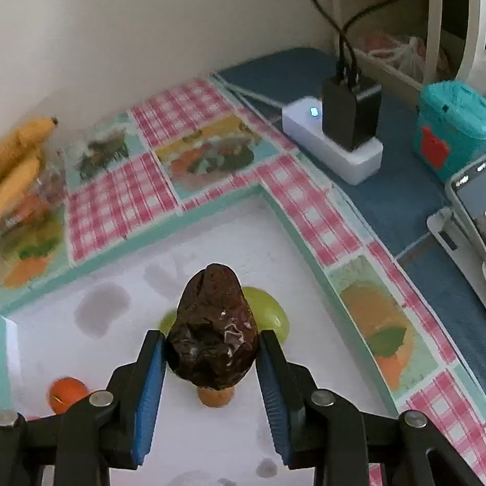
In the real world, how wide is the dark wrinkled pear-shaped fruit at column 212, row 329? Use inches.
1.4 in
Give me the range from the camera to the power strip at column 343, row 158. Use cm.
26.9 cm
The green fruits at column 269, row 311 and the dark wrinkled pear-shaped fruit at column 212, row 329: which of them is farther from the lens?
the green fruits
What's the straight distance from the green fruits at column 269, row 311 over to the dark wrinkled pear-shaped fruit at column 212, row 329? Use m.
0.101 m
